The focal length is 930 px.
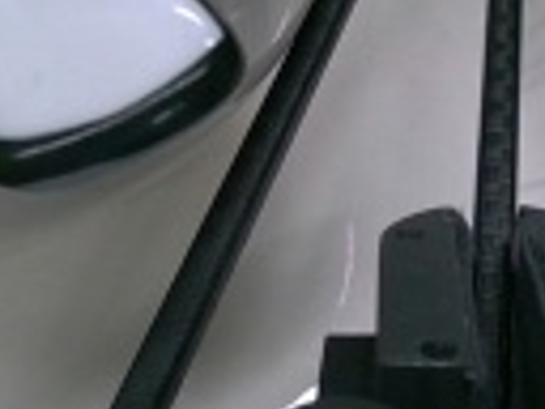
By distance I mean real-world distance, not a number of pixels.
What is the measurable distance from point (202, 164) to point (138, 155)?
3.74 inches

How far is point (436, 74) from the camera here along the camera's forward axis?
154 millimetres

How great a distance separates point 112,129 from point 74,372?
8.9 cm

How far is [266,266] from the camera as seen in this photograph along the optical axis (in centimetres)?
14.1

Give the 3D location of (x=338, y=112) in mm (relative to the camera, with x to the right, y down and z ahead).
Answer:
(11, -15, 154)

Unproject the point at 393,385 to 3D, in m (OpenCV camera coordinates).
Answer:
(0.010, 0.015, 0.076)

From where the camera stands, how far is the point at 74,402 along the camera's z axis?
13.4 centimetres

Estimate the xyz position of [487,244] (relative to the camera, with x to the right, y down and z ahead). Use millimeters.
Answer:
(23, 4, 96)

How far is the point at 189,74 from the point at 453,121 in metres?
0.100

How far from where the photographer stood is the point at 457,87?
152 millimetres

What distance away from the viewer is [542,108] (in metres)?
0.144

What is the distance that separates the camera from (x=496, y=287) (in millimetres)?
94

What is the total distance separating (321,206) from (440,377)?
0.072 m

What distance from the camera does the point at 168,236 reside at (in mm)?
146

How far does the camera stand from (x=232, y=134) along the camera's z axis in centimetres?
15.2

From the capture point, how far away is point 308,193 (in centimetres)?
14.7
